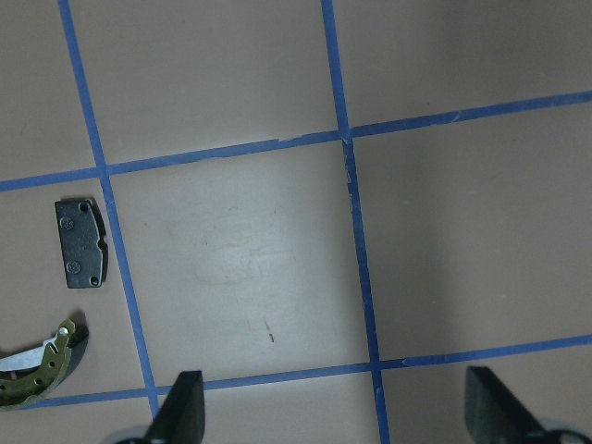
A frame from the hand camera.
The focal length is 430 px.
Q1. Distance from the surface at (145, 425) to the surface at (435, 431) in centimeters? No need to be exact. Answer in a sentence.
A1. A string stretched from the surface at (435, 431) to the surface at (145, 425) would measure 31 centimetres.

Q2. Find the distance between the surface at (448, 362) and the camera. Give it in centimeters. No need to be exact. Answer in a sentence.
A2. Seen from the camera, the surface at (448, 362) lies at a depth of 44 centimetres.

Q3. What's the distance to the surface at (435, 431) from the camera position in centimeters? No need to be exact. Answer in a sentence.
A3. The surface at (435, 431) sits 46 centimetres from the camera.

Q4. Measure how far the surface at (33, 314) and the surface at (203, 284) are from each other. Give it in centimeters. No need to be exact. Answer in a sentence.
A4. The direct distance between the surface at (33, 314) and the surface at (203, 284) works out to 19 centimetres.

